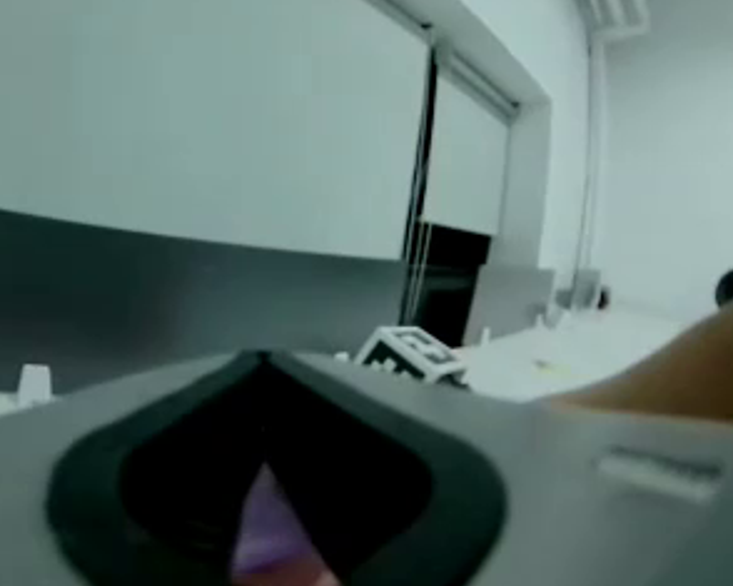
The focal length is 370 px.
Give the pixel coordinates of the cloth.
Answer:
[270,527]

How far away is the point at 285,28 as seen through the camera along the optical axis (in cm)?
72.8

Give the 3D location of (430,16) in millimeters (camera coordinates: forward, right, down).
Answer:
(1083, 276, -899)

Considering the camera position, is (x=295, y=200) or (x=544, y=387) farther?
(x=544, y=387)

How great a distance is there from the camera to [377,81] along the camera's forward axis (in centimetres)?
100.9

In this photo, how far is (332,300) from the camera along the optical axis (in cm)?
75.6

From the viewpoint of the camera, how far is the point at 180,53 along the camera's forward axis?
0.563 m

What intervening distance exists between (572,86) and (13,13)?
265.5cm

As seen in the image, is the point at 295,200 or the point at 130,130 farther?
the point at 295,200

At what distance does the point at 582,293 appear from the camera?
254.5 cm

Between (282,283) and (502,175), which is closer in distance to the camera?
(282,283)

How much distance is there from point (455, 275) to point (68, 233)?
153.7 cm

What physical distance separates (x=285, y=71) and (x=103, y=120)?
45.2 cm

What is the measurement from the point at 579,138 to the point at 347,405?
277.5 centimetres

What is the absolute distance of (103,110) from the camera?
493 mm

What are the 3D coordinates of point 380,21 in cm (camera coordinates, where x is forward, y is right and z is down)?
(96.4, 9.0, -79.9)

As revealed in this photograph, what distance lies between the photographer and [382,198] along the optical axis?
1140mm

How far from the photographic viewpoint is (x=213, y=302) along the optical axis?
55.8 centimetres
